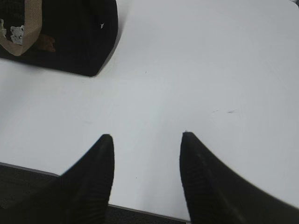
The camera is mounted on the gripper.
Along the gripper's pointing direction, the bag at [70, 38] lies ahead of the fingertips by 28.5 cm.
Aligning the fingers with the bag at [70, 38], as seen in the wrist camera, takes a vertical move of 1.6 cm up.
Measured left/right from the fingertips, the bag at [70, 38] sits 11.9 cm left.
